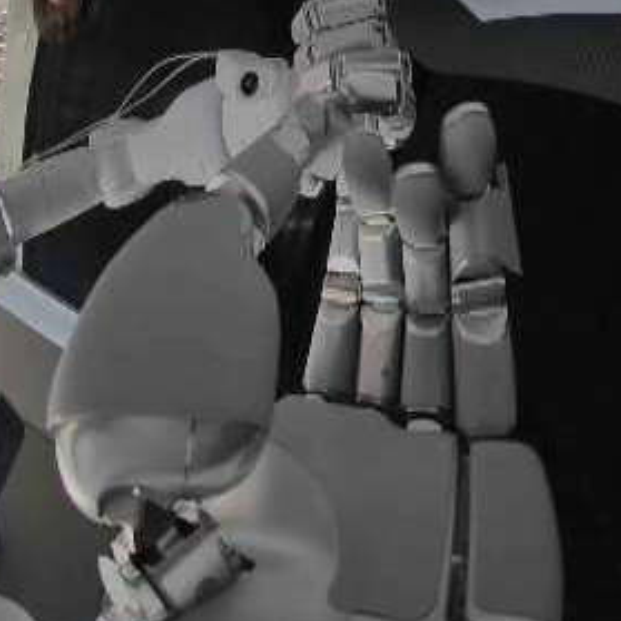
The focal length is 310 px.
Out of pixel (524, 23) and pixel (501, 54), the one further from the camera is pixel (501, 54).
Seen from the camera, pixel (468, 41) lies at a depth of 35.1 centimeters.
Straight-line distance, pixel (524, 23) to pixel (544, 58): 6.7 centimeters.
The photo places pixel (544, 58) at a depth of 25.2 centimeters.
